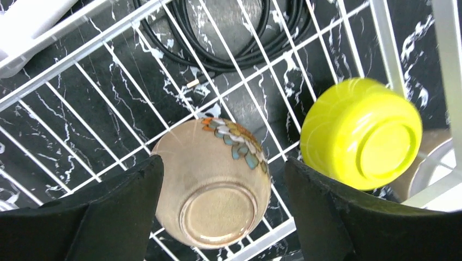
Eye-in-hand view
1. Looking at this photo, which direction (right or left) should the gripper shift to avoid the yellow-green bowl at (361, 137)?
left
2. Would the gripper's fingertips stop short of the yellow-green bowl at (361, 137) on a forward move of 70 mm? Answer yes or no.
No
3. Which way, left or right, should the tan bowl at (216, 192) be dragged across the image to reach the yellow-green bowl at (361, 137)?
right
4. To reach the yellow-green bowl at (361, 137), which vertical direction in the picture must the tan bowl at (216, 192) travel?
up
